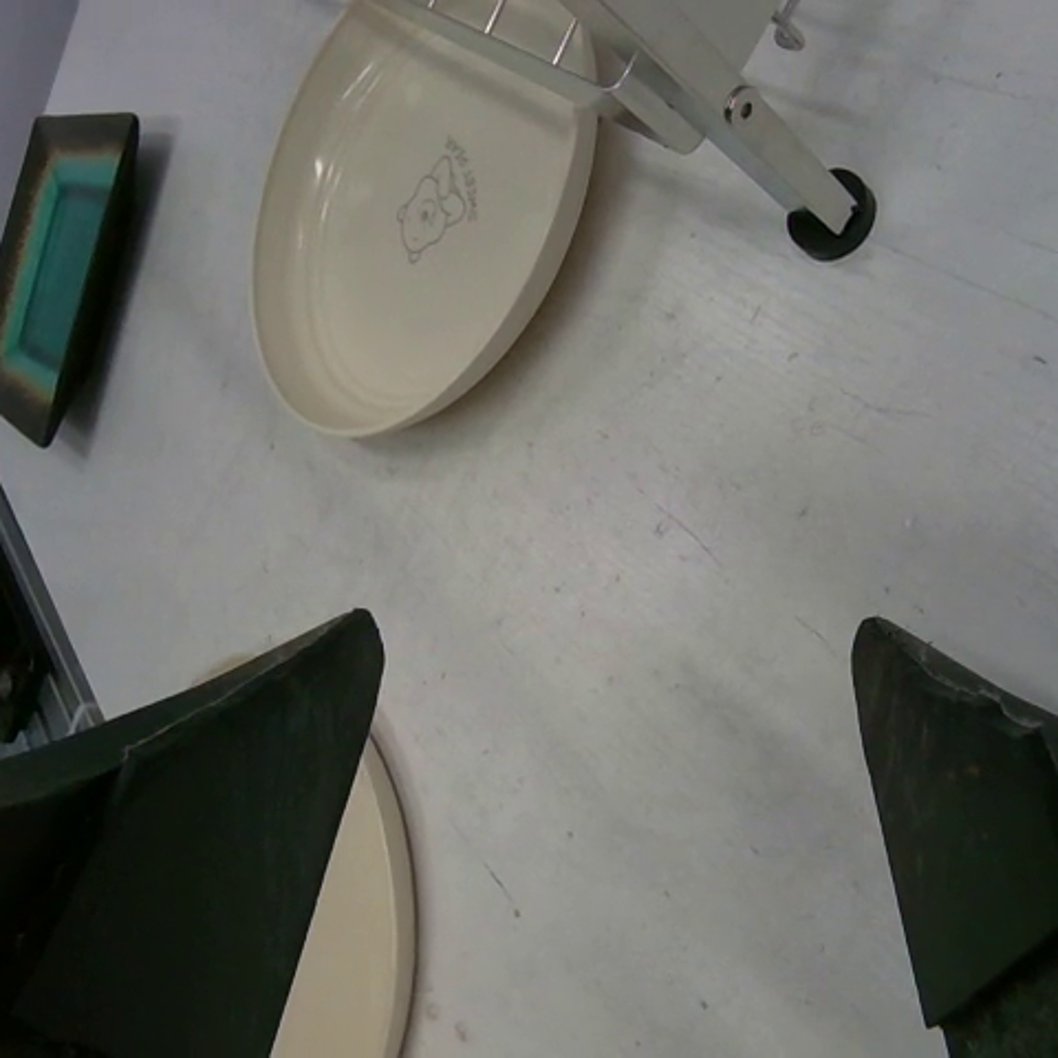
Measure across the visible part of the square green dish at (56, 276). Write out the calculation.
Real size ≈ 21.6 cm
Edge pixels: (12, 425), (99, 116)
Size in pixels = √((99 - 12)² + (425 - 116)²) = 321 px
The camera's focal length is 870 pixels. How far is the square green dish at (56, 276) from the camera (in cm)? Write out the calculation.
Depth = focal length × real size / size in pixels = 870 × 21.6 / 321 = 58.5 cm
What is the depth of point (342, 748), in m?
0.133
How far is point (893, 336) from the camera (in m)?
0.224
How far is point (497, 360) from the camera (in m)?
0.295
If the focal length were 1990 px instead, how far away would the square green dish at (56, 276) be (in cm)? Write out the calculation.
Depth = focal length × real size / size in pixels = 1990 × 21.6 / 321 = 133.9 cm
